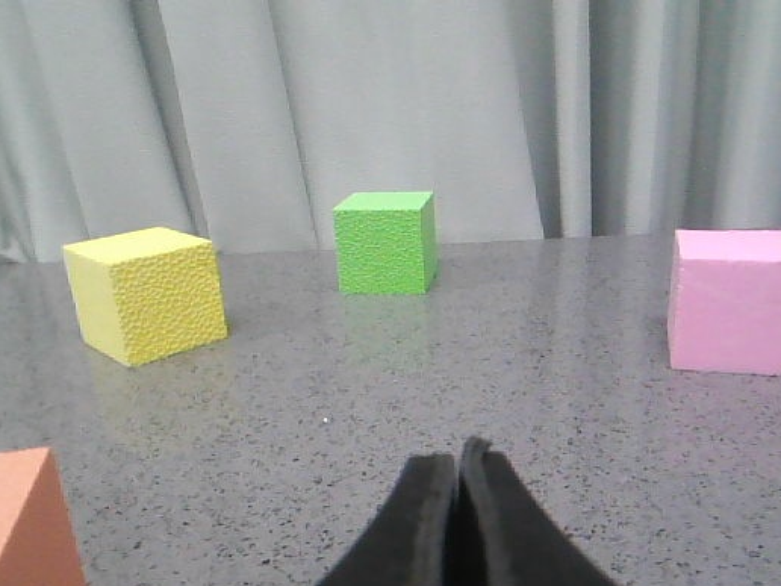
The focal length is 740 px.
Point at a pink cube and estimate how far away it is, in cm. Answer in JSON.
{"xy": [745, 283], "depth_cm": 35.6}
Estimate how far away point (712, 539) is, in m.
0.252
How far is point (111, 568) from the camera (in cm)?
24.9
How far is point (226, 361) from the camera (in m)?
0.410
